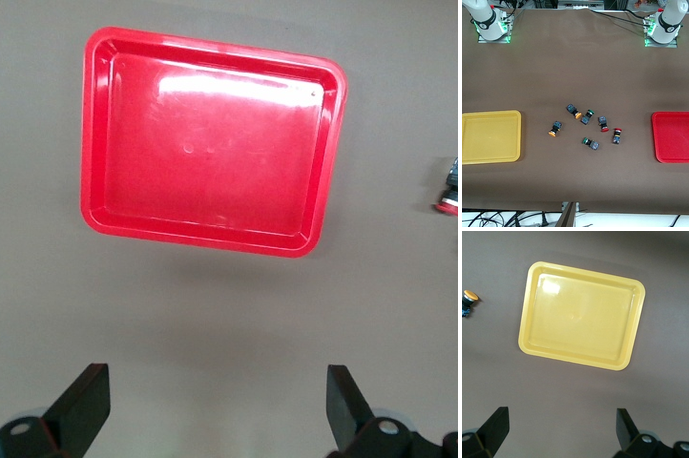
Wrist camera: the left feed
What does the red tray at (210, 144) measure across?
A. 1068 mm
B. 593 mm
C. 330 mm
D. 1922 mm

C.

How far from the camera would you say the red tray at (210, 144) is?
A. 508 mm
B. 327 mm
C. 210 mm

A.

